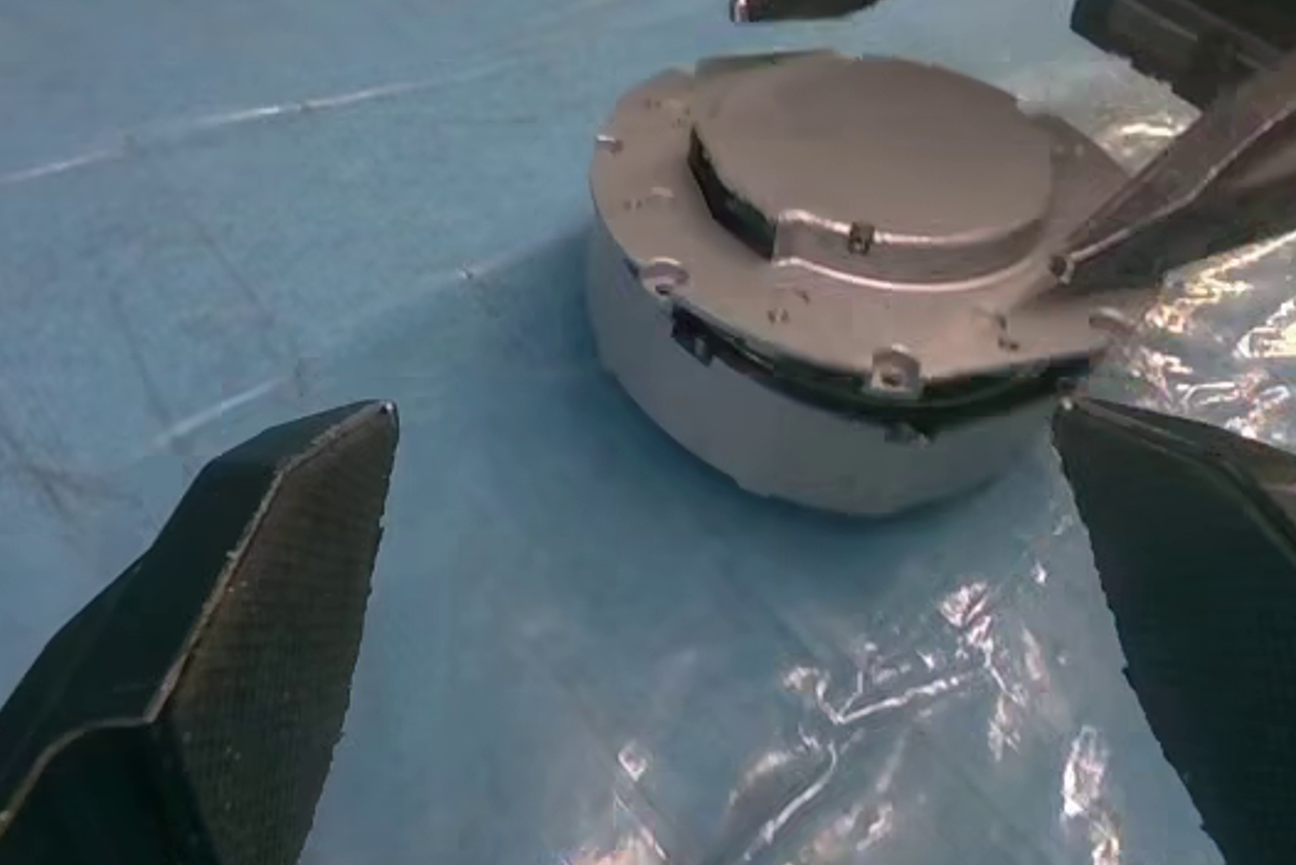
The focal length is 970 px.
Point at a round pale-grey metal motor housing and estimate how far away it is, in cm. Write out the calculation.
Location: (826, 227)
Endpoints: (590, 271), (1148, 298)
Size in the image = √((1148 − 590)² + (298 − 271)²) = 559 px
Actual size ≈ 8.5 cm
Depth = focal length × actual size ÷ size in the image = 970 × 8.5 ÷ 559 = 14.7 cm
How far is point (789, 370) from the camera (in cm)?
13.9
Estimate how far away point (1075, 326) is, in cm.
13.8
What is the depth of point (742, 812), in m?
0.126
